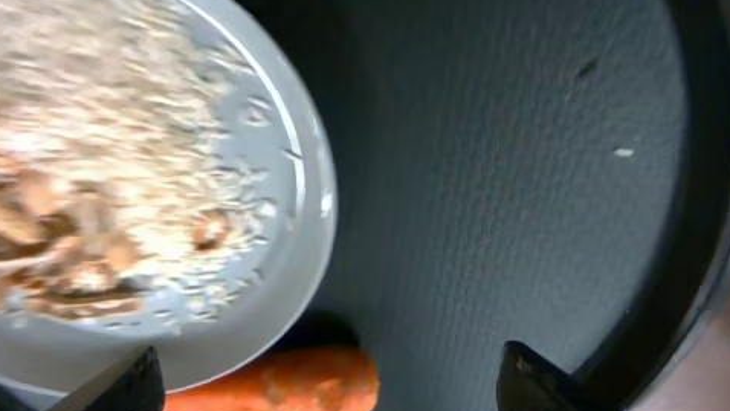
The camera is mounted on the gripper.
Estimate the camera's range to the large round black tray at (501,148).
(A) 3.0 inches (B) 4.8 inches (C) 7.8 inches (D) 12.4 inches
(C)
Which is farther out, the orange carrot at (295,387) or pixel (373,81)?
(A) the orange carrot at (295,387) (B) pixel (373,81)
(A)
Quick one: depth of pixel (703,364)?
(A) 19.9 inches (B) 37.5 inches (C) 10.5 inches
(C)
